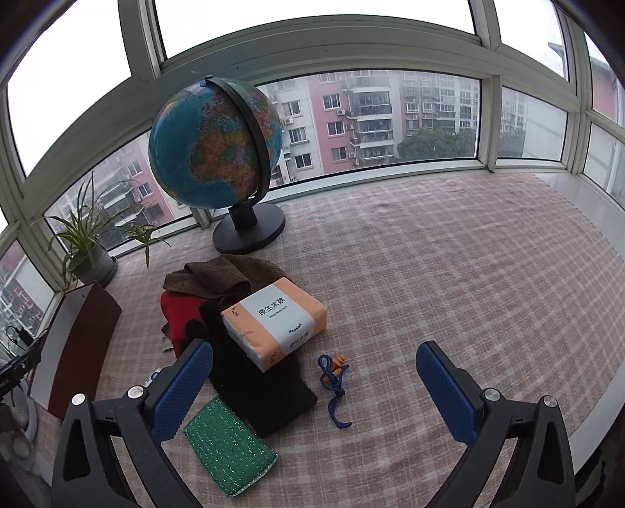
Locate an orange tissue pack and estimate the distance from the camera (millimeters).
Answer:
[274, 322], 271 millimeters

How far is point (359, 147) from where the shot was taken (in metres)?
0.562

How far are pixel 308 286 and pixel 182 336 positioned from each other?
0.206m

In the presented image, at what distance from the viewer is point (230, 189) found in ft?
1.120

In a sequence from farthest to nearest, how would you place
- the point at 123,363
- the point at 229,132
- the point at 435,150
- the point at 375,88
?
the point at 435,150 > the point at 375,88 > the point at 123,363 > the point at 229,132

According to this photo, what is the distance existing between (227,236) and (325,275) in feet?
0.823

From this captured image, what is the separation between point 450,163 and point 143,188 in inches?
35.12

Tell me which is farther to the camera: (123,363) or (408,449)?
(123,363)

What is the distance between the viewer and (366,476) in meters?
0.179

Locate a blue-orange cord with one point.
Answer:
[332,381]

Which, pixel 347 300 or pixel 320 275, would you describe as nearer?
pixel 347 300

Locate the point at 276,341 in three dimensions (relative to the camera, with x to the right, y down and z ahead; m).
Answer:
(-0.040, 0.077, 0.253)

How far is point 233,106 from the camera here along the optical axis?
10.40 inches

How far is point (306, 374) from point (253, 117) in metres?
0.349

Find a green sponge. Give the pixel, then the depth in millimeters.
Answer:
(229, 448), 205 millimeters

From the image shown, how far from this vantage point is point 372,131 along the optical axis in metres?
0.532

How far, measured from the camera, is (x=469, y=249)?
1.212ft

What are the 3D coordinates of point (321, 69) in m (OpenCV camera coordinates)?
(0.017, -0.434, 0.383)

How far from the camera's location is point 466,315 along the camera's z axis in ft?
0.939

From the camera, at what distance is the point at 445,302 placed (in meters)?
0.311
